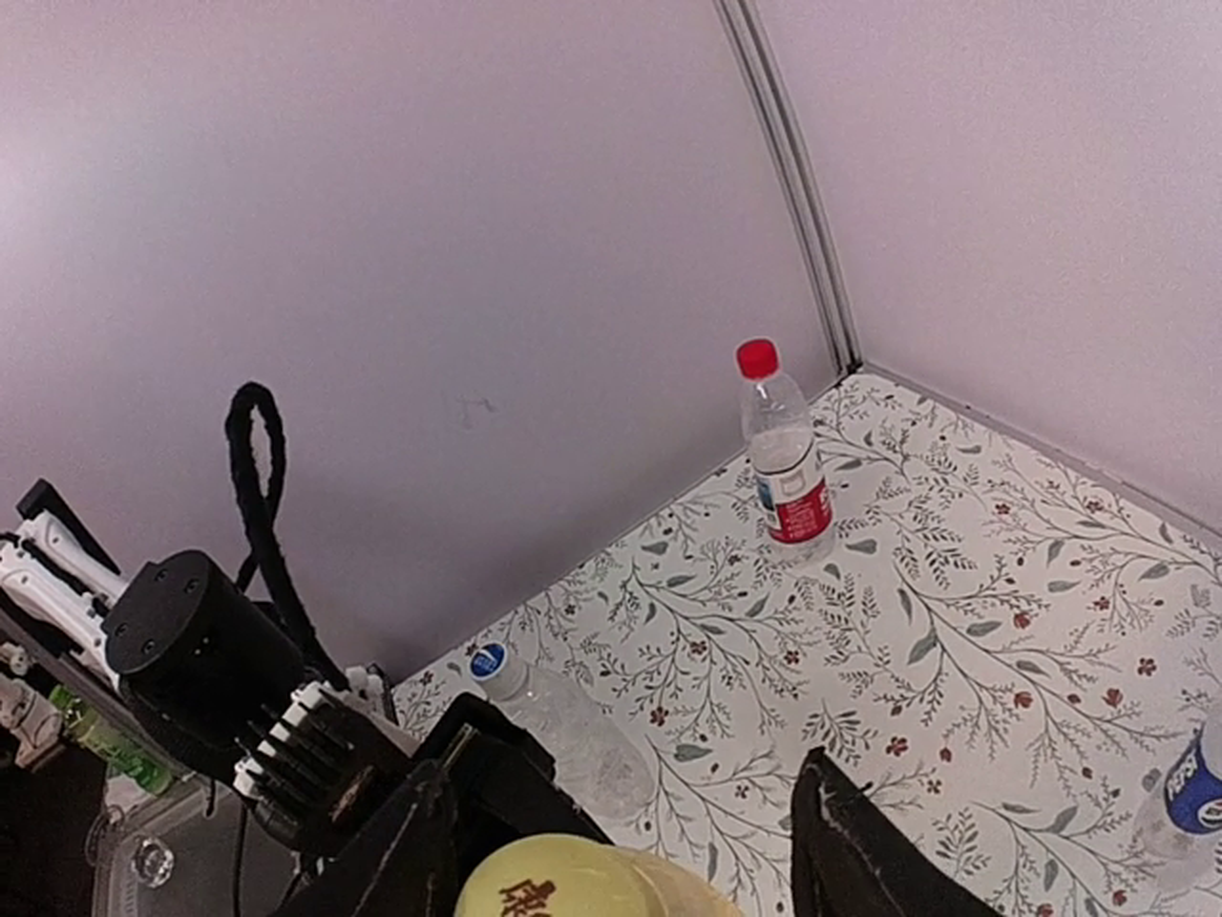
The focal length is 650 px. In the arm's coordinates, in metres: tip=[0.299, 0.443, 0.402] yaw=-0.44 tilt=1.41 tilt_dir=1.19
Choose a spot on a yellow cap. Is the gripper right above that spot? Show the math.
Yellow cap: pixel (575, 885)
Going straight down, the gripper lands: below the image
Gap right in the image: about -0.005 m
Gap up in the image: about -0.018 m (measured parallel to the ground, though from here the point appears above the landing spot)
Image right, in the arm's axes = (cos(yaw), sin(yaw)) = (cos(-0.44), sin(-0.44)) = (0.905, -0.426)
Image up, in the arm's axes = (-sin(yaw), cos(yaw)) = (0.426, 0.905)
Move = gap right * image right + gap up * image up = -0.005 * (0.905, -0.426) + (-0.018) * (0.426, 0.905) = (-0.012, -0.014) m
Goal = tip + move = (0.299, 0.443) + (-0.012, -0.014) = (0.287, 0.429) m
Length of the move = sqrt((-0.012)^2 + (-0.014)^2) = 0.018 m
Lined up (within 0.02 m)? 0.018 < 0.02, so yes
